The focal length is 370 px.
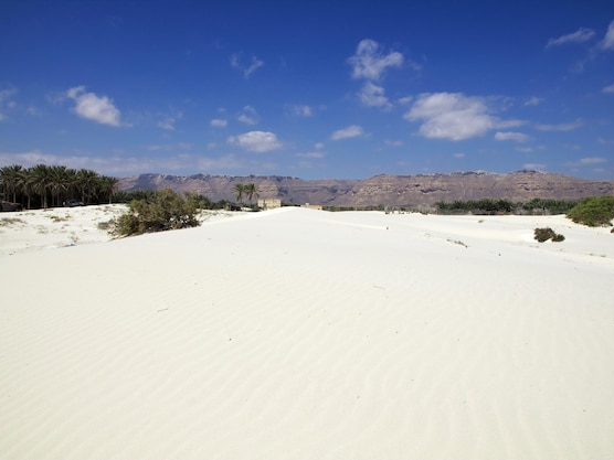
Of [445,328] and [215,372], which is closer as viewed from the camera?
[215,372]

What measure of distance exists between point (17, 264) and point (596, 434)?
10.5 meters

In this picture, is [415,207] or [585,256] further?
[415,207]

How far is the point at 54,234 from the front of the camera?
20.7 metres

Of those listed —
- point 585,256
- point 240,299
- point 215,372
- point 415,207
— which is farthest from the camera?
point 415,207

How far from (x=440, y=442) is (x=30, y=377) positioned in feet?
12.0

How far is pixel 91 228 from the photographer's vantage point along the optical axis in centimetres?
2352

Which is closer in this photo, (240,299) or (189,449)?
(189,449)

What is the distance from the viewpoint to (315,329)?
447 centimetres

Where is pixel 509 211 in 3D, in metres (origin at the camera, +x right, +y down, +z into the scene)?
(21.61, -1.99, 39.72)

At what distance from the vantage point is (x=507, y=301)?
5.73m

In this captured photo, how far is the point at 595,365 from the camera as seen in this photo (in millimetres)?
3802

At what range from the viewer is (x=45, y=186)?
146 feet

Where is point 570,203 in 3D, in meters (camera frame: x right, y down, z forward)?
(29.70, -2.98, 42.09)

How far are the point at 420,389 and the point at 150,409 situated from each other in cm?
227

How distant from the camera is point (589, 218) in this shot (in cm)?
2478

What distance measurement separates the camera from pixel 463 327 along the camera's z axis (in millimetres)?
4652

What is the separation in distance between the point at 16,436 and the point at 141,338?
1.53 metres

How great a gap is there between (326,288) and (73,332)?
3549 millimetres

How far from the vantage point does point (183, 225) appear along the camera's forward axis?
60.6ft

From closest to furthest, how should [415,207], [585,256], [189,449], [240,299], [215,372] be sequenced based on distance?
[189,449]
[215,372]
[240,299]
[585,256]
[415,207]

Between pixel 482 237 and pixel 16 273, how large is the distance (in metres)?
21.1

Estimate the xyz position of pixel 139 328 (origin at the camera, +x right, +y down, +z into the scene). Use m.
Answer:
(-2.03, 1.20, 4.45)
